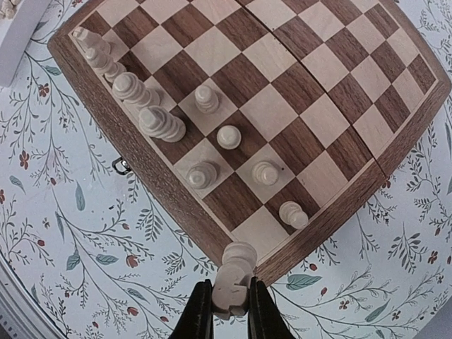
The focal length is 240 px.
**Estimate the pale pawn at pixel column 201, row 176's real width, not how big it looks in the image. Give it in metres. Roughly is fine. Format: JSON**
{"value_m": 0.02}

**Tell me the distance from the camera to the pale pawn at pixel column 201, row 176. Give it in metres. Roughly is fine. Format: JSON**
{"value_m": 0.15}

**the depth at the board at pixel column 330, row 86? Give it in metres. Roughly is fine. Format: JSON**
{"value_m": 0.16}

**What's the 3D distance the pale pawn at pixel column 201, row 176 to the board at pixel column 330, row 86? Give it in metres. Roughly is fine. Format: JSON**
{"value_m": 0.11}

